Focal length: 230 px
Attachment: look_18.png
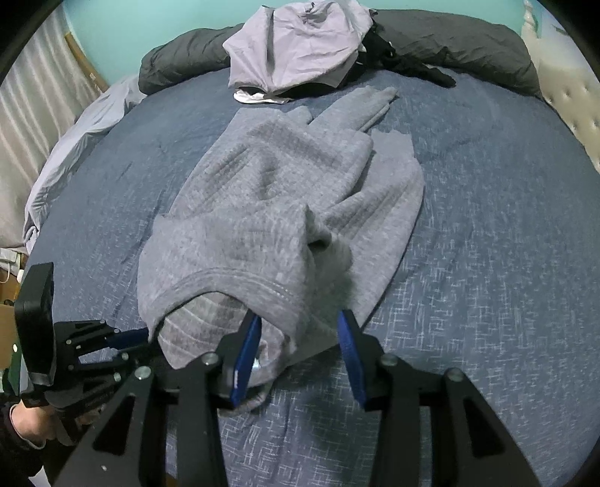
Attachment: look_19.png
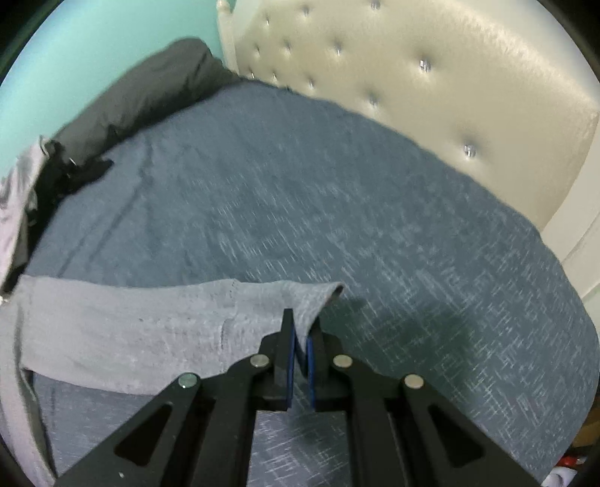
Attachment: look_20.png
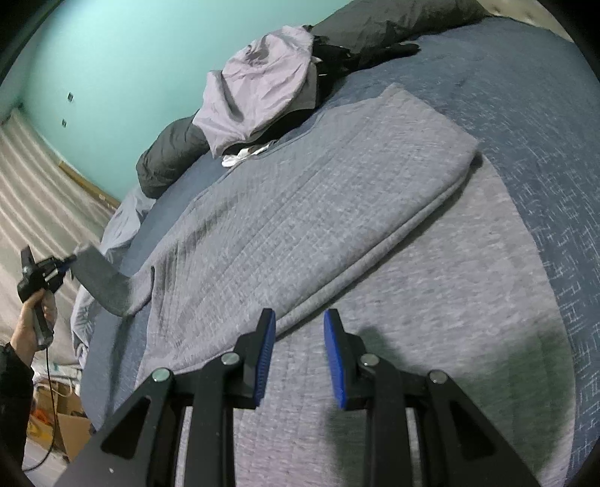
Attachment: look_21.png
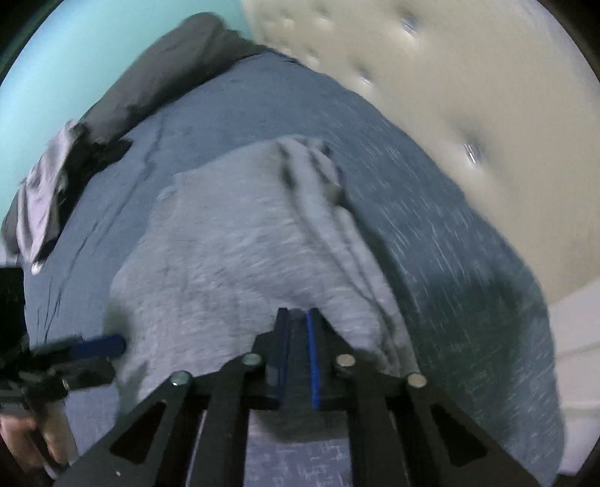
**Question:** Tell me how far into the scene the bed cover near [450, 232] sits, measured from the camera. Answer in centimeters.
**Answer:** 13.6 cm

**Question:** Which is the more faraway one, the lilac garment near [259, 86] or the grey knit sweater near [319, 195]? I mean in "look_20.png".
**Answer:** The lilac garment

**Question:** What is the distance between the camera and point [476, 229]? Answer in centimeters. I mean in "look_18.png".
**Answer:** 22.8 cm

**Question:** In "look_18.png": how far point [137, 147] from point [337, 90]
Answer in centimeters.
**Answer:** 55.8 cm

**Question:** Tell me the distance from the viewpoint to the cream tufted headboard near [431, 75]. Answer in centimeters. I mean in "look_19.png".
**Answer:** 20.7 cm

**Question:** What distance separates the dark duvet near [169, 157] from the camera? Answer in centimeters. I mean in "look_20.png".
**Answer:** 82.5 cm

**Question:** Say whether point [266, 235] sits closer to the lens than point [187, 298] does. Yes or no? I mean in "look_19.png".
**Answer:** No

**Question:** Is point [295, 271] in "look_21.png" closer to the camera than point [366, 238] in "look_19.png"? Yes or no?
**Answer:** Yes

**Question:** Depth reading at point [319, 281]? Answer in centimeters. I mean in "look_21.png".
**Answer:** 12.3 cm

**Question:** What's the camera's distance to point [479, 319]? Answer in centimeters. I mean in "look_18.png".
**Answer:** 18.4 cm

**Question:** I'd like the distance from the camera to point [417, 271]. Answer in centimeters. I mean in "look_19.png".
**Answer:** 18.2 cm

